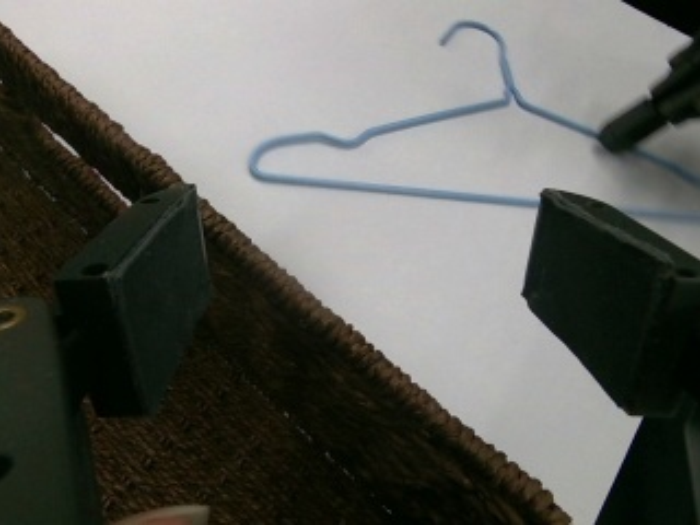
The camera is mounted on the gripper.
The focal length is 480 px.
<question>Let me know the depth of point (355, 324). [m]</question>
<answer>0.253 metres.</answer>
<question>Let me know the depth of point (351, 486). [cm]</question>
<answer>20.9 centimetres.</answer>
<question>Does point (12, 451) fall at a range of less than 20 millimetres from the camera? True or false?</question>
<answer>False.</answer>
